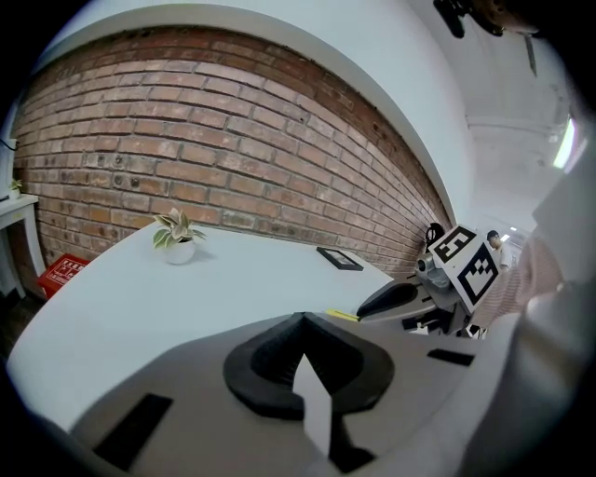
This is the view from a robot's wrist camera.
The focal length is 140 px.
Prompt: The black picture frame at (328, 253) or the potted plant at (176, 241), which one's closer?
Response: potted plant

